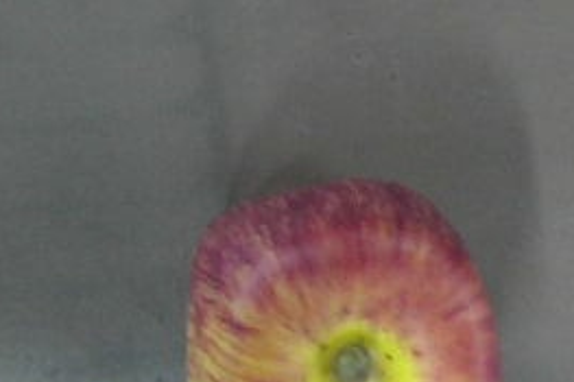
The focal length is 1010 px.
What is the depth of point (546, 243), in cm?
24.4
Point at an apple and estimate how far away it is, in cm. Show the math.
Location: (341, 317)
Edge pixels: (188, 352), (496, 352)
Apparent size = 496 − 188 = 308 px
True size ≈ 5.9 cm
Depth = focal length × true size / apparent size = 1010 × 5.9 / 308 = 19.3 cm
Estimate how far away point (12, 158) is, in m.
0.237
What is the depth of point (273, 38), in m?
0.241
